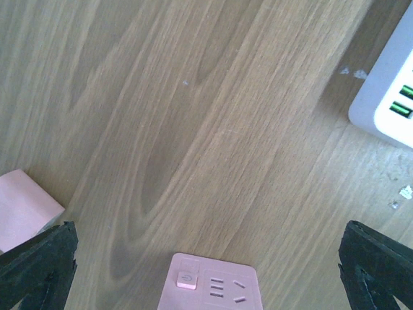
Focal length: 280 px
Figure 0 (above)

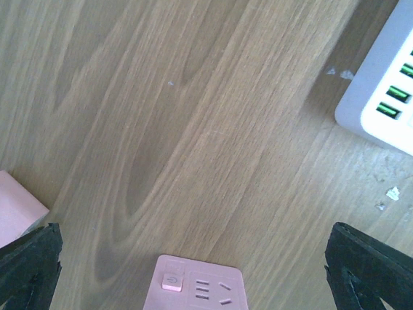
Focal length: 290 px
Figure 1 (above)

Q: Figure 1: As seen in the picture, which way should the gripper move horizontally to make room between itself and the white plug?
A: left
